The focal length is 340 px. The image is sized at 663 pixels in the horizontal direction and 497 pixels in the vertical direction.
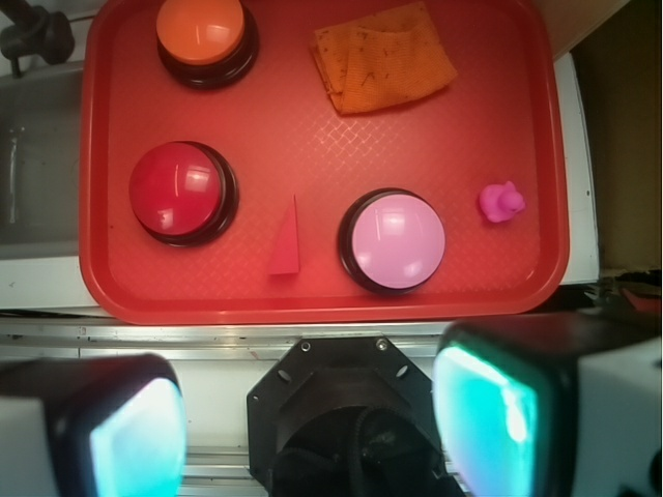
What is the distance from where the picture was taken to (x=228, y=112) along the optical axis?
0.284m

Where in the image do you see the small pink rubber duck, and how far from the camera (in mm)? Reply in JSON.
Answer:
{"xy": [500, 202], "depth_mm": 265}

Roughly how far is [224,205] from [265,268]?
60mm

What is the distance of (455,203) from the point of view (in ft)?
0.924

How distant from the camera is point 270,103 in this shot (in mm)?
284

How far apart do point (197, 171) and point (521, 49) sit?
11.85 inches

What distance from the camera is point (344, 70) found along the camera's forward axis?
0.908ft

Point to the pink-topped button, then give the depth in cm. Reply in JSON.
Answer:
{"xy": [397, 239], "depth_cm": 24.8}

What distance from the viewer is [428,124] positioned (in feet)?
0.932

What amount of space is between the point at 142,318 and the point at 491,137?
32.7 cm

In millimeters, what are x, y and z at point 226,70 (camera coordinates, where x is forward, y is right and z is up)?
(271, -72, 148)

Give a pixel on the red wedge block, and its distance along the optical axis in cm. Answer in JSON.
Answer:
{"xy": [286, 245], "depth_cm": 26.7}

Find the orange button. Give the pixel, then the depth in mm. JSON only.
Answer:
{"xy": [204, 34], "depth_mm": 256}

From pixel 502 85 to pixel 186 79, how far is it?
27.1 centimetres

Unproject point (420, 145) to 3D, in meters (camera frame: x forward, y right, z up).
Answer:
(0.283, 0.088, 0.090)

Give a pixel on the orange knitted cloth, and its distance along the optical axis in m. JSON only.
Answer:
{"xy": [380, 57], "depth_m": 0.273}

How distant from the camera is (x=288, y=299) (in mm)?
278

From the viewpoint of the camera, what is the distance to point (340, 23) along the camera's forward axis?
0.285 metres

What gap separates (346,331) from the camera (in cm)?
27.2

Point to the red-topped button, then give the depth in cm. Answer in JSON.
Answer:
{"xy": [183, 192], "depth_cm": 25.0}
